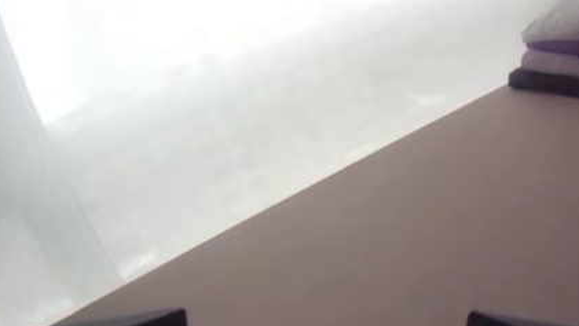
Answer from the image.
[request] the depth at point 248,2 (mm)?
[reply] Approximately 687 mm.
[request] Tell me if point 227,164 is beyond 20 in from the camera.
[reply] Yes.
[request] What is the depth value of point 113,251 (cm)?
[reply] Approximately 65 cm.
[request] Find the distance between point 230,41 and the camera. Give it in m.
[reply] Approximately 0.69 m.
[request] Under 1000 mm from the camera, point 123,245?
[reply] Yes.
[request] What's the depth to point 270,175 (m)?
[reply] Approximately 0.73 m.
